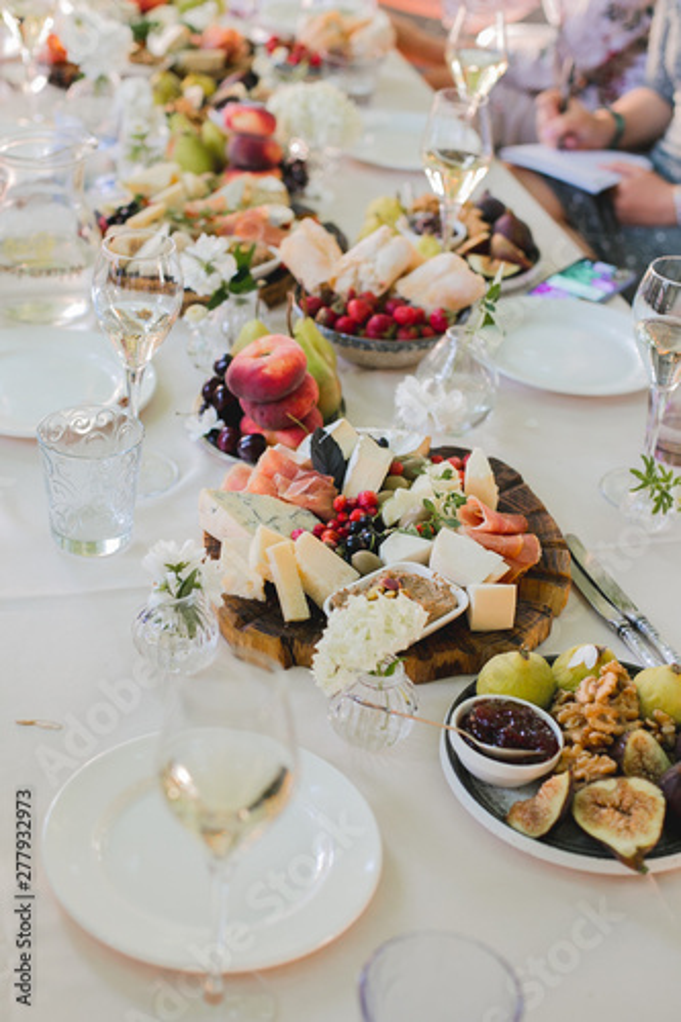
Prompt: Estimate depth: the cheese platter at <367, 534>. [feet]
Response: about 4.8 ft

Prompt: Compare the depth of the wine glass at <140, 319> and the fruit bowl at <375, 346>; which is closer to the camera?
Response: the wine glass

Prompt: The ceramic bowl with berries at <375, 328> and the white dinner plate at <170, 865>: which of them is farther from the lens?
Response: the ceramic bowl with berries

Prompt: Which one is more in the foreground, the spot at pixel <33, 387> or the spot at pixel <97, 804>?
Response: the spot at pixel <97, 804>

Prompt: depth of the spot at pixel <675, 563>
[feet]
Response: about 5.2 ft

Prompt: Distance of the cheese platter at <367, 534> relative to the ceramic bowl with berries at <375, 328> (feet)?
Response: about 1.3 ft

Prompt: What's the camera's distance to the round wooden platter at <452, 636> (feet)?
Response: about 4.7 ft

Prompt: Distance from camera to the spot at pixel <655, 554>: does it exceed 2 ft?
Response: yes

